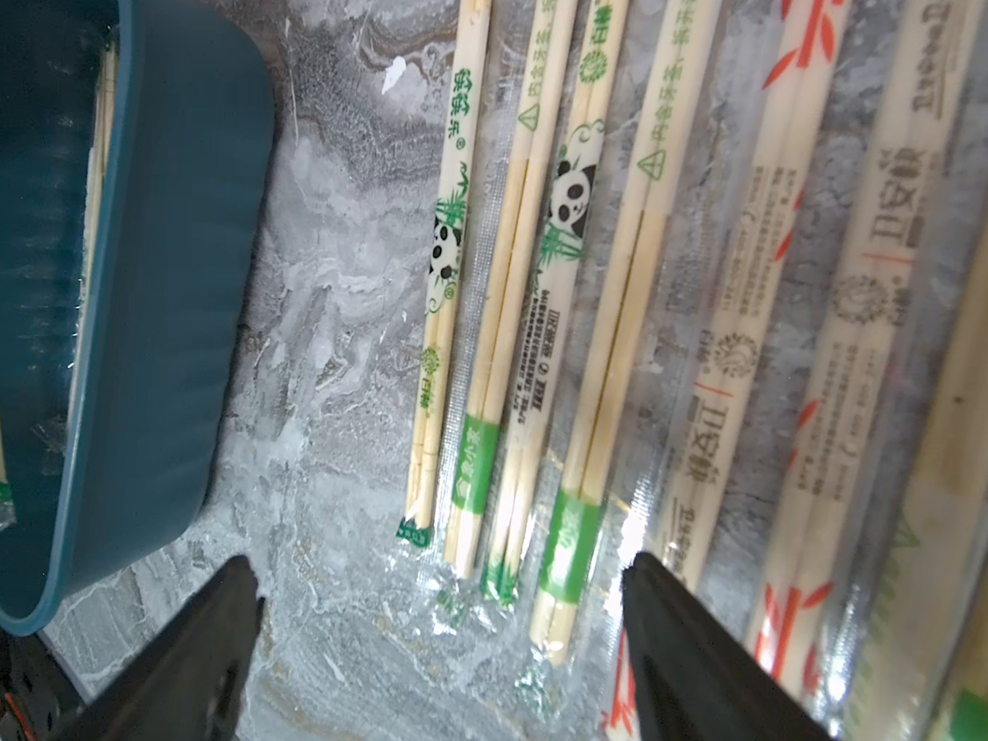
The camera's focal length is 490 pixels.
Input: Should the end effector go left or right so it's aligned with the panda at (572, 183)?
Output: right
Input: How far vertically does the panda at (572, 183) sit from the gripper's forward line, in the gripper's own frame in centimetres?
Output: 5.5 up
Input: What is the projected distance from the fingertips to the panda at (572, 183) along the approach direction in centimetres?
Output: 7.1
